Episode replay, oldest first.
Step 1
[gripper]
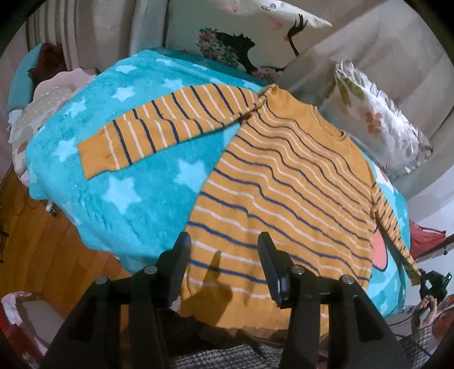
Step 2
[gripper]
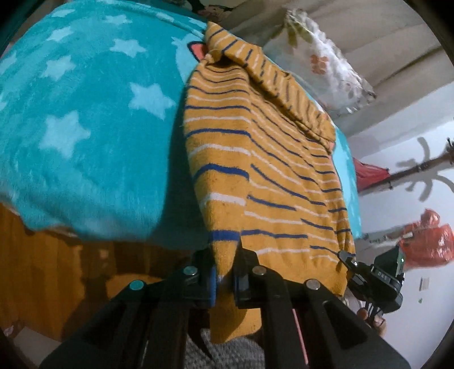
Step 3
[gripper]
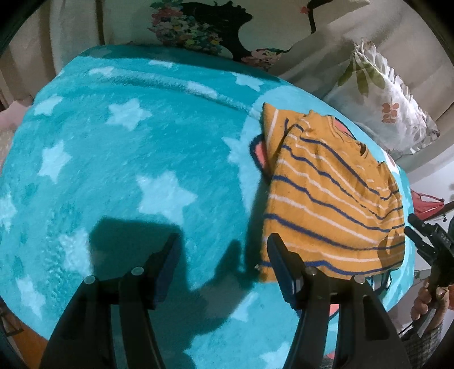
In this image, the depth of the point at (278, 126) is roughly 20.5 centimeters.
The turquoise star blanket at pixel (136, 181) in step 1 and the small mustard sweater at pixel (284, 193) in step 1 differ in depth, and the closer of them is the turquoise star blanket.
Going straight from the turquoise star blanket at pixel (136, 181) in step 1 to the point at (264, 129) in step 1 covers 24.2 centimeters.
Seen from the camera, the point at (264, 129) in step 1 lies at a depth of 31.4 centimeters.
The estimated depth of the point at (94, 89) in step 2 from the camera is 12.7 centimeters.
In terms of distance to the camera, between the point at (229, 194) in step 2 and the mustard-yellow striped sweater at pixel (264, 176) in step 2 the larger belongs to the mustard-yellow striped sweater at pixel (264, 176) in step 2.
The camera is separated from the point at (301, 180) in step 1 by 28.2 centimeters.
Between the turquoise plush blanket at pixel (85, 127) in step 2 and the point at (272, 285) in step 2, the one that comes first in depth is the point at (272, 285) in step 2.
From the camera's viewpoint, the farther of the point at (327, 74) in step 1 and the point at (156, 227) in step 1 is the point at (327, 74) in step 1.
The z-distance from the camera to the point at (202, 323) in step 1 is 16.1 centimeters.
